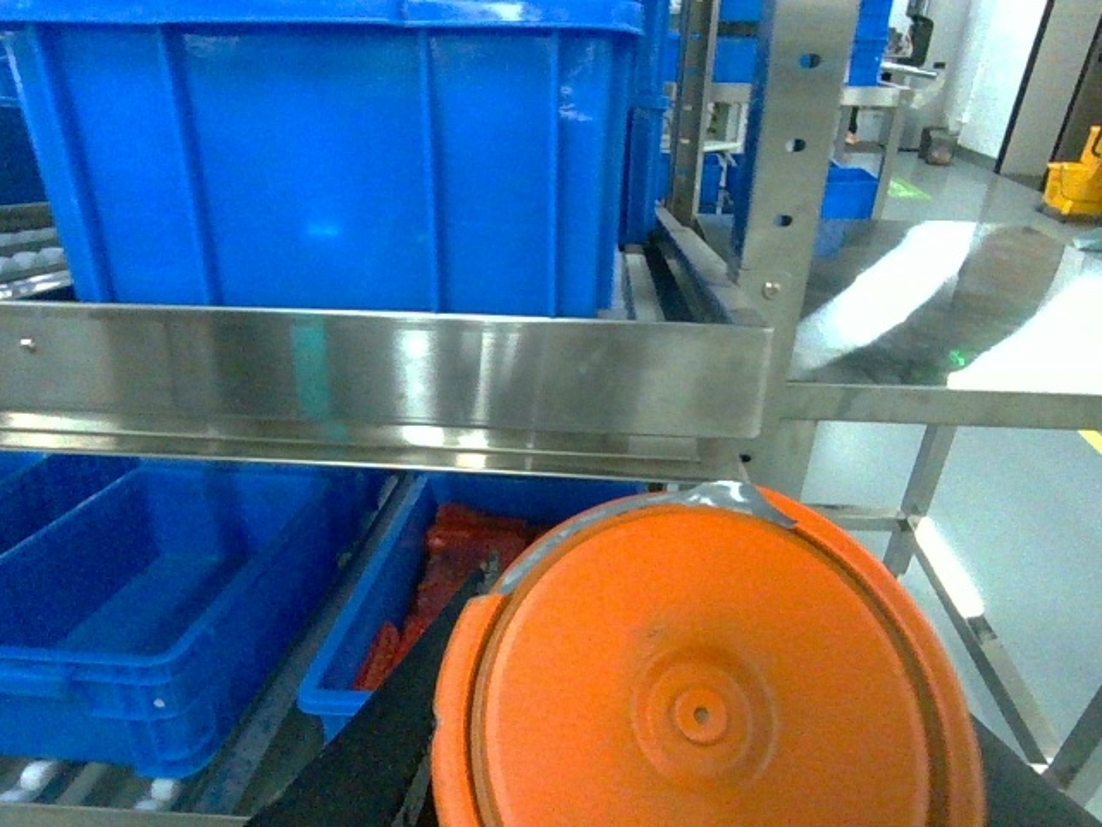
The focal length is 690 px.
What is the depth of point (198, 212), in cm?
38.2
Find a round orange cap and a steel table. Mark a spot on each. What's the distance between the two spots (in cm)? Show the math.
Round orange cap: pixel (708, 688), depth ≈ 6.4 cm
Steel table: pixel (963, 345), depth ≈ 72.3 cm
Offset in the image plane ≈ 42.1 cm
Depth offset = 72.3 - 6.4 = 65.9 cm
Distance = √(offset in the image plane² + depth offset²) = √(42.1² + 65.9²) = 78.2 cm
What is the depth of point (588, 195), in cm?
37.2
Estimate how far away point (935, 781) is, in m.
0.065
